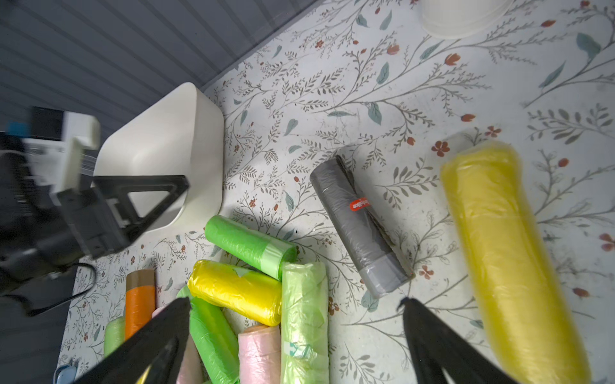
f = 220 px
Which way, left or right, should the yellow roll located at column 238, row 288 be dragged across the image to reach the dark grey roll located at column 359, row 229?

right

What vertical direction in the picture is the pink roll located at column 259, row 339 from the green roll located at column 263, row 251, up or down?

down

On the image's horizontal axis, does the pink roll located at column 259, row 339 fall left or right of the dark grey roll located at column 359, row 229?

left

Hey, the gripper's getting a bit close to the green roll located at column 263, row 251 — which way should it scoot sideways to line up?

left

